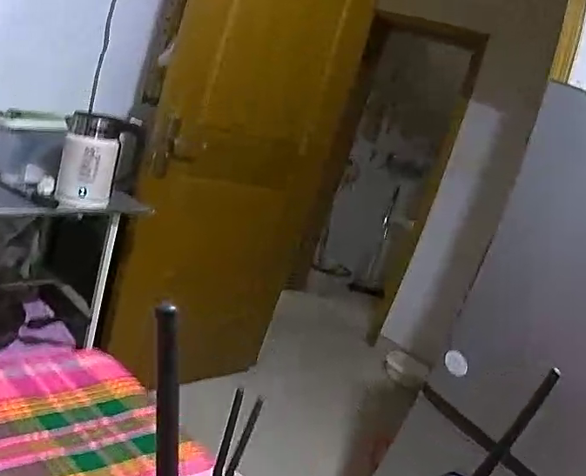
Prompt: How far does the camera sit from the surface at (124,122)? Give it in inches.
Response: 51.3

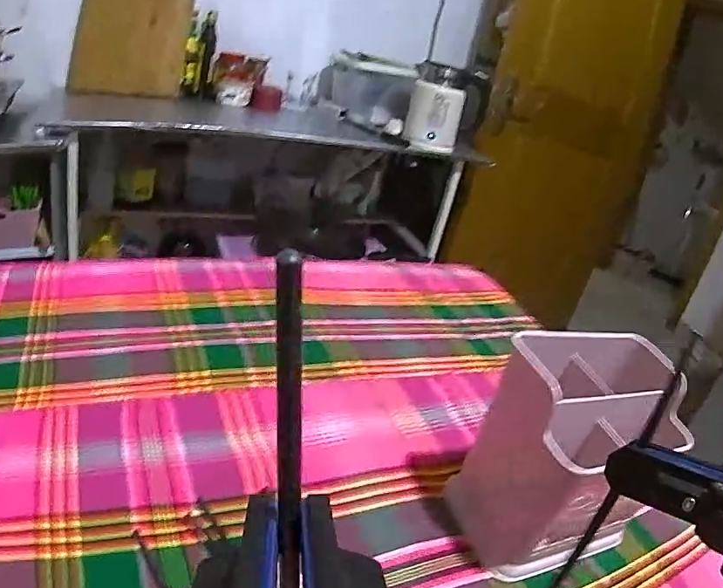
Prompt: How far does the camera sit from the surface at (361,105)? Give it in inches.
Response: 60.6

